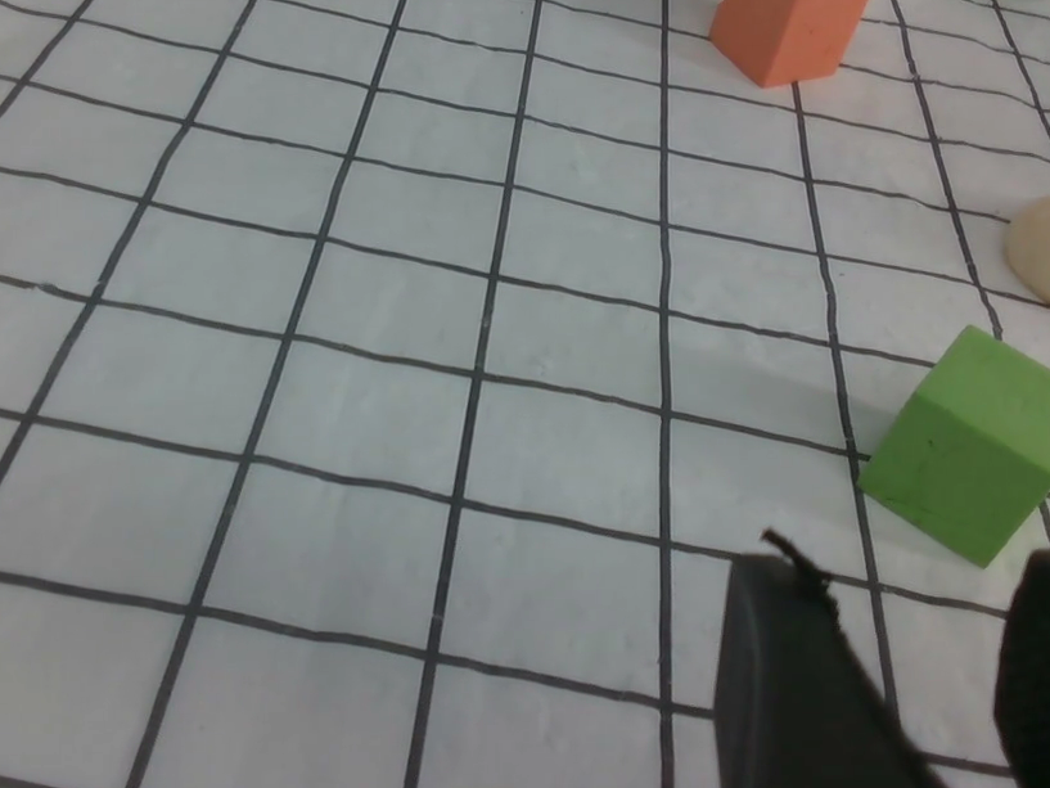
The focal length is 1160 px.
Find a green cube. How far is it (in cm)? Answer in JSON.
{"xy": [986, 433], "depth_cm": 25.9}
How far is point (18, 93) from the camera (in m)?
0.35
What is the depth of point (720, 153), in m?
0.39
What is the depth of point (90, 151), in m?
0.33
